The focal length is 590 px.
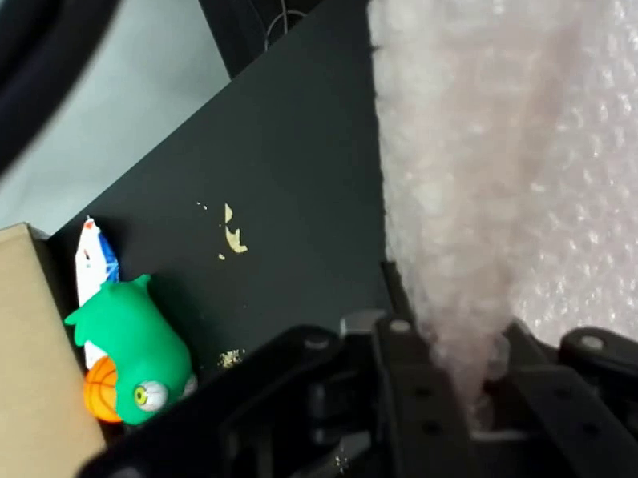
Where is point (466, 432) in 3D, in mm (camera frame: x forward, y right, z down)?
(89, 22, 29)

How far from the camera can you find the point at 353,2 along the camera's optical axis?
1.159 ft

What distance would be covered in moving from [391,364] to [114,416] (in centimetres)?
48.1

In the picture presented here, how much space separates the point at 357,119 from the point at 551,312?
0.161 meters

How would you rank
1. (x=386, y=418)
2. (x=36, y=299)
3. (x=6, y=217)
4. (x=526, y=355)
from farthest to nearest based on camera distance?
(x=6, y=217) → (x=36, y=299) → (x=526, y=355) → (x=386, y=418)

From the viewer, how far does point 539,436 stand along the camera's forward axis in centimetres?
9.1

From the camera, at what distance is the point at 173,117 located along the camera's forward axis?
1.306 metres

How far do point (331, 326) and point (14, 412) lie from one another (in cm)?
35.2

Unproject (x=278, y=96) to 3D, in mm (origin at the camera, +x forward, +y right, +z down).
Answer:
(403, -28, -98)

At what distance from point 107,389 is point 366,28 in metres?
0.374

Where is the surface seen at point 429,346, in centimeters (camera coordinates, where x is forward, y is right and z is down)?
(12.2, 2.3, 2.2)

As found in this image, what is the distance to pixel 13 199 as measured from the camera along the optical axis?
96.5cm

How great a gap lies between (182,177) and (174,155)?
0.063ft

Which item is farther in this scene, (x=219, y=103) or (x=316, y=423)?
(x=219, y=103)

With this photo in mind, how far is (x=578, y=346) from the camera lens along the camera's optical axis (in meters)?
0.120

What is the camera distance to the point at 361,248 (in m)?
0.387

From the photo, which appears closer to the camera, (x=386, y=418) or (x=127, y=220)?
(x=386, y=418)

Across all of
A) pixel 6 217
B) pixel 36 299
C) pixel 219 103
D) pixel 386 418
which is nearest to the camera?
pixel 386 418

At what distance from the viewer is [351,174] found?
0.381m

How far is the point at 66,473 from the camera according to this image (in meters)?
0.564

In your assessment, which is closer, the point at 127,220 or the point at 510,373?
the point at 510,373

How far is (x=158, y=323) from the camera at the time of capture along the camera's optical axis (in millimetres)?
500

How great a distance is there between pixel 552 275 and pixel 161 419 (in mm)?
260
